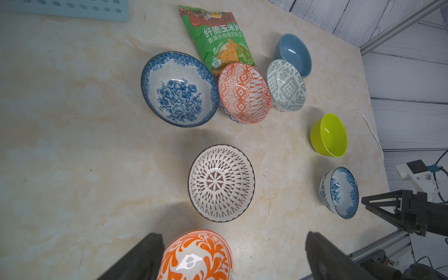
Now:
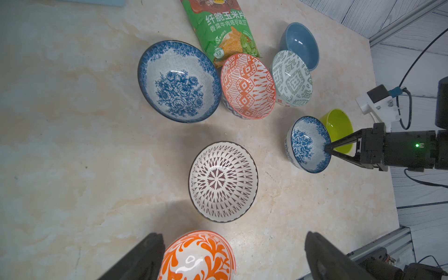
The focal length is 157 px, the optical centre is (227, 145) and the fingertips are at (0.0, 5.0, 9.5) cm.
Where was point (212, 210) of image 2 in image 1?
[210, 210]
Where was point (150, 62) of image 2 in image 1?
[152, 72]
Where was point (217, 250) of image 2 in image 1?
[215, 251]
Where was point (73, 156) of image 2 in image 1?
[79, 160]
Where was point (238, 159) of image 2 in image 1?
[235, 162]
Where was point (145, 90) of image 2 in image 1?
[147, 97]
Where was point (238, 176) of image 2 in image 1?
[236, 179]
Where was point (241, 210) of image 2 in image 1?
[238, 210]
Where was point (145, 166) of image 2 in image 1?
[147, 169]
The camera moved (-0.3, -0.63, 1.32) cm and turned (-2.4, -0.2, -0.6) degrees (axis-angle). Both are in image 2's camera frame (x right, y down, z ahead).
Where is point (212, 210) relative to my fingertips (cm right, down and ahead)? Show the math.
Same point in image 1: (210, 210)
Lens distortion: small
With the camera's turn undone = (210, 210) rotated by (2.4, 0.2, 0.6) degrees = (210, 202)
Shift in y = 202 - 210 = -8 px, too small to triangulate
Depth by eye ≈ 24.5 cm
Right of the camera ≈ -2.4 cm
Down from the camera ≈ 9.5 cm
From the fingertips = (right, down, depth) - fingertips = (-2.4, 9.5, 24.5) - (0.0, 5.0, 9.5) = (-2.4, 4.5, 15.0) cm
Would the fingertips close on that exact spot? no
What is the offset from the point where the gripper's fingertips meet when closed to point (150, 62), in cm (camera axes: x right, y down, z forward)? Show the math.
Same point in image 1: (152, 72)
Lens distortion: small
With the camera's turn undone = (152, 72) rotated by (2.4, 0.2, 0.6) degrees = (152, 63)
Shift in x = 152 - 150 = 2 px, too small to triangulate
Depth by eye ≈ 23.1 cm
Right of the camera ≈ -11.4 cm
Down from the camera ≈ -11.4 cm
From the fingertips = (right, down, depth) - fingertips = (-11.4, -11.4, 23.1) - (0.0, 5.0, 9.5) = (-11.4, -16.4, 13.6) cm
Would the fingertips close on that exact spot? no
